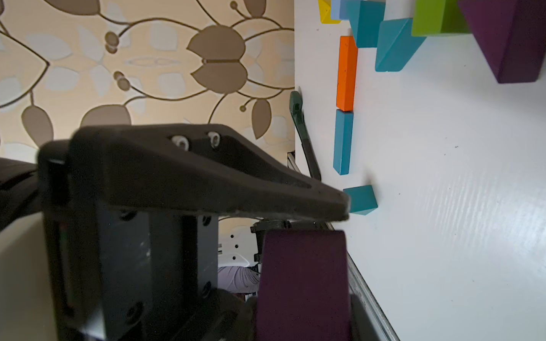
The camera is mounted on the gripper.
In terms of distance to the camera, which is greater: the purple wedge located at (x=303, y=299) or point (x=427, y=240)?

Point (x=427, y=240).

In terms of distance to the camera, which is greater: point (x=530, y=40) or point (x=409, y=98)?

Point (x=409, y=98).

In terms of distance to the camera, which is greater: point (x=117, y=256) or point (x=516, y=292)?

Point (x=516, y=292).

In terms of distance to the camera, which is greater: point (x=464, y=106) or point (x=351, y=70)?

Point (x=351, y=70).

